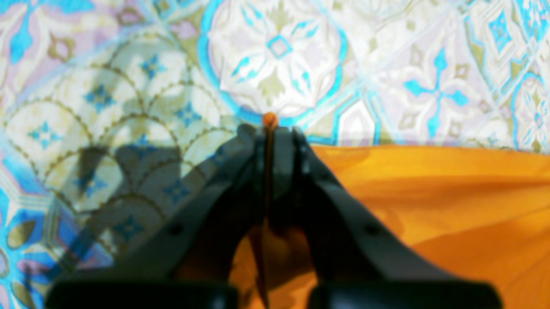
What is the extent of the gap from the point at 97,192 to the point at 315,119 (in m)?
0.126

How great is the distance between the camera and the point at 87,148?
116mm

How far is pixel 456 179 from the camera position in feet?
0.497

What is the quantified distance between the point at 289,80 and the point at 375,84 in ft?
0.199

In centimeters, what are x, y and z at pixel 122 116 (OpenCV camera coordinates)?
(-8.0, -2.1, 11.8)

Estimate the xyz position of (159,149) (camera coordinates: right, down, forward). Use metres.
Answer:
(-0.064, -0.004, 0.125)

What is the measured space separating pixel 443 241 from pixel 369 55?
133 millimetres

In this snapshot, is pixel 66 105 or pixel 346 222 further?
pixel 66 105

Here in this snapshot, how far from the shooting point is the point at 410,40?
0.535 ft

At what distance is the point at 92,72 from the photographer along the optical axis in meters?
0.114

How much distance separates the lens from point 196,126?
0.129 metres

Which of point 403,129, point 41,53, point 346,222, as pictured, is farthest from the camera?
point 403,129

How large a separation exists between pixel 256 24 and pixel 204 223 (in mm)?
120

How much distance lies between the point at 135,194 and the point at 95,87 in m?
0.057

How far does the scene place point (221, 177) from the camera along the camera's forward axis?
0.087 metres

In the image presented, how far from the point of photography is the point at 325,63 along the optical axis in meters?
0.147

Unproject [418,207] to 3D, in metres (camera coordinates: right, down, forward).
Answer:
(0.088, 0.032, 0.147)

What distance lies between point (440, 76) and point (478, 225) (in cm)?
10.8

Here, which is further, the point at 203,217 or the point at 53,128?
the point at 53,128

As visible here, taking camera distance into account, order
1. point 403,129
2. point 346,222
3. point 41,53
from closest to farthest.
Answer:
point 346,222
point 41,53
point 403,129

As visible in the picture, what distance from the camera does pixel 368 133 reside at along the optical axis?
15.6 cm

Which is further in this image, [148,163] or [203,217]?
[148,163]

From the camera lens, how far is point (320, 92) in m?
0.147
